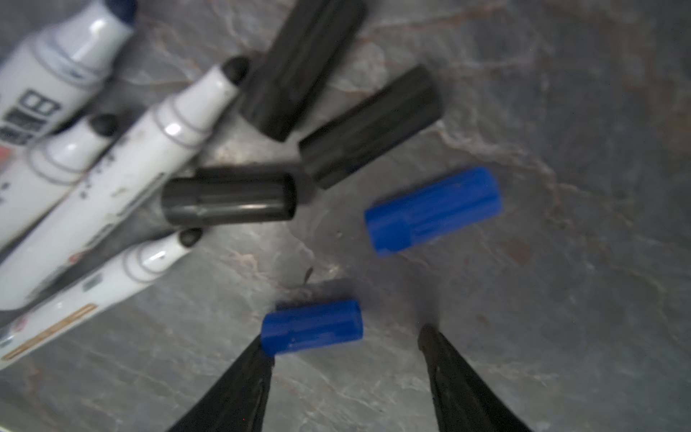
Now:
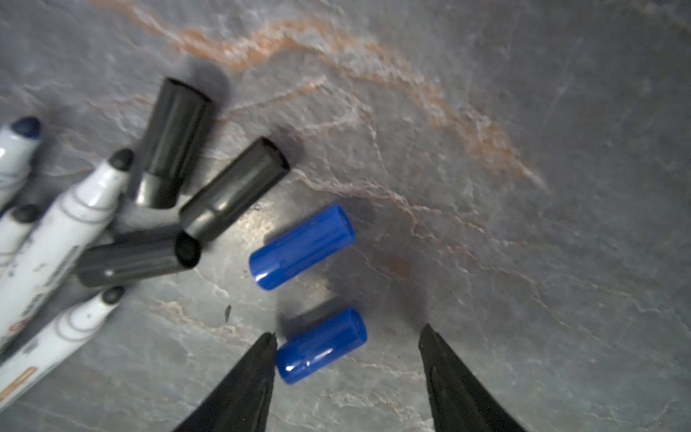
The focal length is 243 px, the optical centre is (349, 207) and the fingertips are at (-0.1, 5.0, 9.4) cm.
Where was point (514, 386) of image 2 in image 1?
[594, 394]
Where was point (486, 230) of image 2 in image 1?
[634, 225]
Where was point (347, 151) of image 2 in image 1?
[504, 102]
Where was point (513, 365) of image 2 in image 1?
[601, 373]
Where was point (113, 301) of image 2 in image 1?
[189, 245]
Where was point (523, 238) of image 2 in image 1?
[674, 239]
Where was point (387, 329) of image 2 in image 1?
[479, 318]
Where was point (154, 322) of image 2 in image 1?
[223, 274]
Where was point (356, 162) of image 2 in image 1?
[511, 119]
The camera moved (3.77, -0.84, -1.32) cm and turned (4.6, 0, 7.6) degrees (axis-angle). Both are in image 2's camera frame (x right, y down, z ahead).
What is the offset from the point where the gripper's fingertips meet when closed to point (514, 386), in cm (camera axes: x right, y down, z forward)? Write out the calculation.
Same point in image 1: (594, 394)
Lens distortion: small
Without the rotation = (594, 394) rotated by (-4.6, 0, -7.6) degrees = (635, 390)
Disparity in x = 635 - 514 = 121 px
Pixels from centre = 635 - 349 = 286 px
Depth = (focal length * move right - pixels from centre * move ahead) / disparity = (243 * 3.77 - 286 * (-1.32)) / 121 = (916.11 - (-377.52)) / 121 = 1293.63 / 121 = 10.7 cm
Right of the camera ~ 7.3 cm
Down from the camera ~ 7.4 cm
From the fingertips = (right, down, depth) - fingertips = (7.3, 7.4, 10.7) - (-0.1, 5.0, 9.4) = (7.4, 2.4, 1.3) cm
Between the fingers? no
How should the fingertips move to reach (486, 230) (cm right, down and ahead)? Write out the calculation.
Same point in image 1: (634, 225)
Lens distortion: small
Without the rotation = (634, 225) rotated by (-4.6, 0, -7.6) degrees = (636, 207)
Disparity in x = 636 - 486 = 150 px
Pixels from centre = 636 - 349 = 287 px
Depth = (focal length * move right - pixels from centre * move ahead) / disparity = (243 * 3.77 - 287 * (-1.32)) / 150 = (916.11 - (-378.84)) / 150 = 1294.95 / 150 = 8.6 cm
Right of the camera = (x - centre x) * depth / focal length = (486 - 349) * 8.6 / 243 = 4.8 cm
Down from the camera = (y - centre y) * depth / focal length = (230 - 207) * 8.6 / 243 = 0.8 cm
From the fingertips = (right, down, depth) - fingertips = (4.8, 0.8, 8.6) - (-0.1, 5.0, 9.4) = (4.9, -4.2, -0.8) cm
Between the fingers? no
